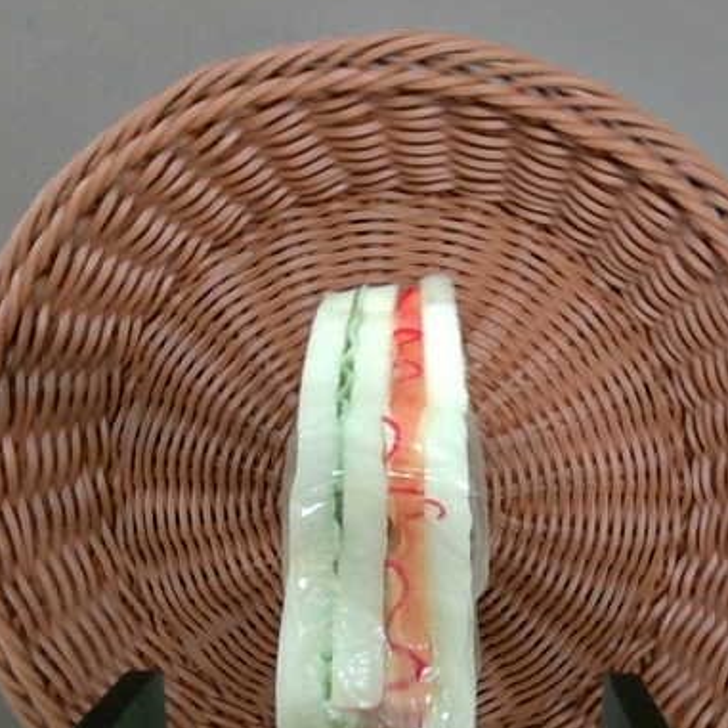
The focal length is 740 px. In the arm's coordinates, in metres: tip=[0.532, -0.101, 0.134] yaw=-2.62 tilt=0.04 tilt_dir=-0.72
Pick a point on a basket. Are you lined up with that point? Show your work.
Basket: pixel (58, 323)
Where the gripper would land: (394, 656)
Gap right in the image ≈ -0.116 m
Gap up in the image ≈ 0.083 m
Image right, in the arm's axes = (cos(yaw), sin(yaw)) = (cos(-2.62), sin(-2.62)) = (-0.867, -0.498)
Image up, in the arm's axes = (-sin(yaw), cos(yaw)) = (0.498, -0.867)
Move = gap right × image right + gap up × image up = -0.116 × (-0.867, -0.498) + 0.083 × (0.498, -0.867) = (0.142, -0.014) m
Goal = tip + move = (0.532, -0.101) + (0.142, -0.014) = (0.674, -0.115) m
Length of the move = √(0.142² + (-0.014)²) = 0.143 m
Lined up (within 0.02 m)? 0.143 ≥ 0.02, so no
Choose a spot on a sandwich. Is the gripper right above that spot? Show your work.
Sandwich: pixel (381, 551)
Where the gripper would land: (394, 656)
Gap right in the image ≈ -0.004 m
Gap up in the image ≈ 0.021 m
Image right, in the arm's axes = (cos(yaw), sin(yaw)) = (cos(-2.62), sin(-2.62)) = (-0.867, -0.498)
Image up, in the arm's axes = (-sin(yaw), cos(yaw)) = (0.498, -0.867)
Move = gap right × image right + gap up × image up = -0.004 × (-0.867, -0.498) + 0.021 × (0.498, -0.867) = (0.014, -0.016) m
Goal = tip + move = (0.532, -0.101) + (0.014, -0.016) = (0.546, -0.117) m
Length of the move = √(0.014² + (-0.016)²) = 0.021 m
Lined up (within 0.02 m)? 0.021 ≥ 0.02, so no
